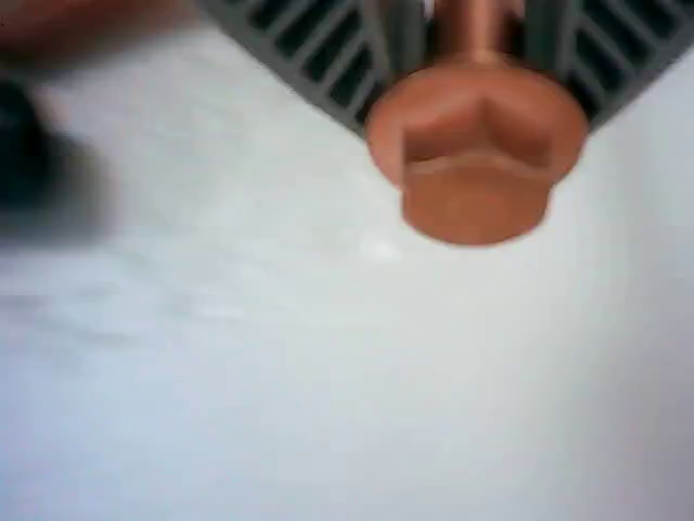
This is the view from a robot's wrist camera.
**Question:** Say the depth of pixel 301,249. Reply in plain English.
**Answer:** Pixel 301,249 sits 16.1 cm from the camera.

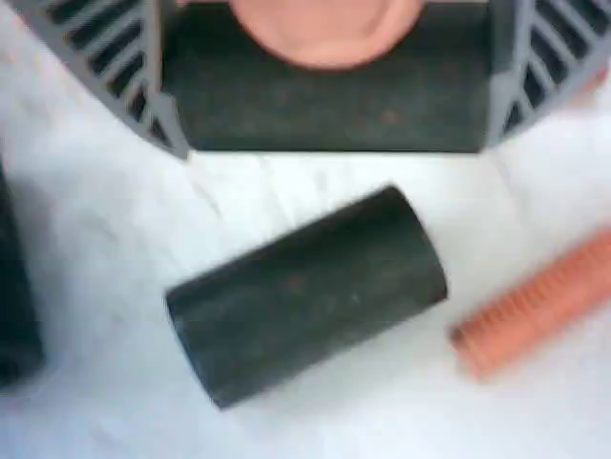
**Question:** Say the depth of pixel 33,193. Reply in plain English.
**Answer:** Pixel 33,193 sits 13.4 cm from the camera.

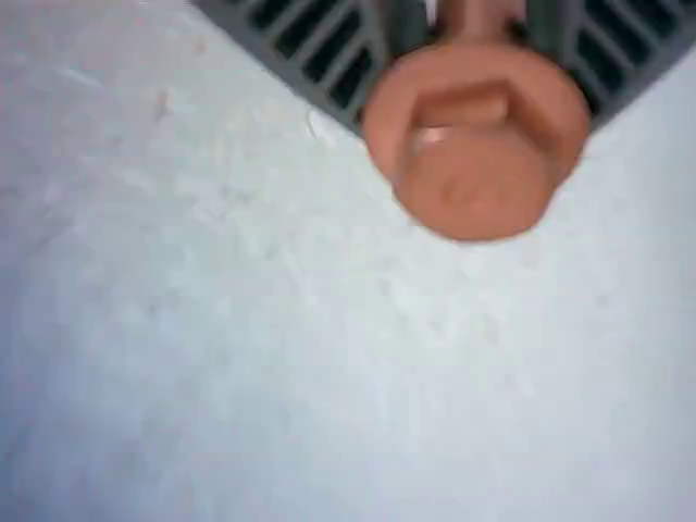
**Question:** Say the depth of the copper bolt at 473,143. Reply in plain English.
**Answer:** The copper bolt at 473,143 sits 7.4 cm from the camera.

